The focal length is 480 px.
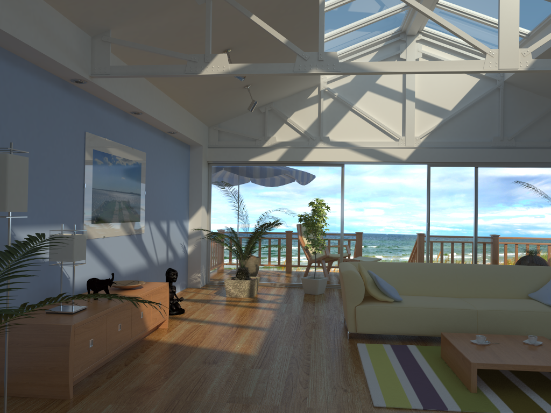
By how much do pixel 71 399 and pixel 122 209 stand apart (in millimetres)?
2318

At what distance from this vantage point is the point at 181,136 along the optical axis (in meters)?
6.52

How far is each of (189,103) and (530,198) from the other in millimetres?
5250

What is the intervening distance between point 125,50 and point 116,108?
0.72 metres

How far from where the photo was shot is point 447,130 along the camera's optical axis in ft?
24.4

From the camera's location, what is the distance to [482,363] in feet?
10.2

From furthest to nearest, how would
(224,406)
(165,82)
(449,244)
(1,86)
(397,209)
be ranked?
(397,209), (449,244), (165,82), (1,86), (224,406)

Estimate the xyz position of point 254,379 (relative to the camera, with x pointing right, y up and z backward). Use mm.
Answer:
(-149, -1211, -3339)

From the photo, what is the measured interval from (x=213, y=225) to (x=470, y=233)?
4025 mm

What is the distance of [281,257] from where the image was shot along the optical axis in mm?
7671

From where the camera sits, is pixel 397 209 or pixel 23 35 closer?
pixel 23 35

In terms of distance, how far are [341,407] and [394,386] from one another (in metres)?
0.52

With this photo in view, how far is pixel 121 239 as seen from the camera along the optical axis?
4.91 metres

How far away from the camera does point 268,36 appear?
5.05 metres

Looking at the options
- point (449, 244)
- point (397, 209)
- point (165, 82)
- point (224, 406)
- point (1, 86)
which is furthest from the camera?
point (397, 209)

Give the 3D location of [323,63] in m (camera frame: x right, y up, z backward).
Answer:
(0.36, 1.09, -3.63)

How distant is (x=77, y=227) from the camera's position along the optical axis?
403 centimetres

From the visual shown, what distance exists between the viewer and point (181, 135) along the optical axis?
6.42 metres

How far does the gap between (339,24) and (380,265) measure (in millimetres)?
3285

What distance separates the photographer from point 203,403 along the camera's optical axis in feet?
9.52

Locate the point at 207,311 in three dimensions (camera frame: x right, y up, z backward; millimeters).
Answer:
(-799, -1235, -5603)

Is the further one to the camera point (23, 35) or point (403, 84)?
point (403, 84)

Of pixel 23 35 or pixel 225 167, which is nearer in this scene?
pixel 23 35
